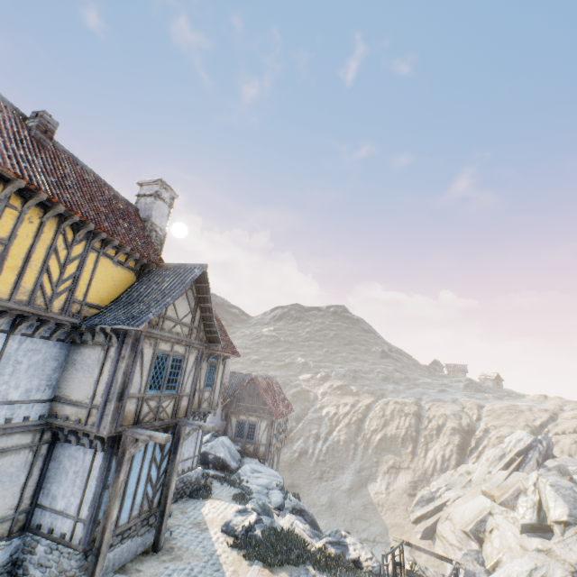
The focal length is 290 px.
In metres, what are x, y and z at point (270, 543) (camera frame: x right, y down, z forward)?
(-0.64, 9.25, 10.48)

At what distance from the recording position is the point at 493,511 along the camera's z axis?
27.2m

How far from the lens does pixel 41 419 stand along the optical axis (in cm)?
862

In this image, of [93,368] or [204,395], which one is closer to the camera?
[93,368]

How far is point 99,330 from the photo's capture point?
8883mm

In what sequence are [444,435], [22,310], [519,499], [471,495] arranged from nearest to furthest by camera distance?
[22,310], [519,499], [471,495], [444,435]

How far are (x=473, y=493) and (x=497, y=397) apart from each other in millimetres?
45781

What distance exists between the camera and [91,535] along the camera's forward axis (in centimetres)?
795

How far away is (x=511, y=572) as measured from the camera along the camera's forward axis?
20828 millimetres

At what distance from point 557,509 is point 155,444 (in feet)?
103

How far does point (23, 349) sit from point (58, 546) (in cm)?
549

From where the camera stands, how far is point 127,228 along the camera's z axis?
1134 cm

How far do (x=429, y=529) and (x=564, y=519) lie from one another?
12.9m

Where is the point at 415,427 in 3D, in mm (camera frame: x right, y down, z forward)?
(21692, 23854, 49406)

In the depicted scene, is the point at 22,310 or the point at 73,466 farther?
the point at 73,466

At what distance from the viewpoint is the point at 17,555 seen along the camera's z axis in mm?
7996

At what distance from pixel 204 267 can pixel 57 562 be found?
30.8 ft

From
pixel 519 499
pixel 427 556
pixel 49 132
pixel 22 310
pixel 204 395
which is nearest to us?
pixel 22 310

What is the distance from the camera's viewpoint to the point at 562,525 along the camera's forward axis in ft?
72.4

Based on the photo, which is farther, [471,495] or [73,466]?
[471,495]

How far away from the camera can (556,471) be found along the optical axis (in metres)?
26.9

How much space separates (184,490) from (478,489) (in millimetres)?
32703

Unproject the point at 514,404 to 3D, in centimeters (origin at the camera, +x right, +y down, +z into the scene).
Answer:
(4467, 2291, 5706)
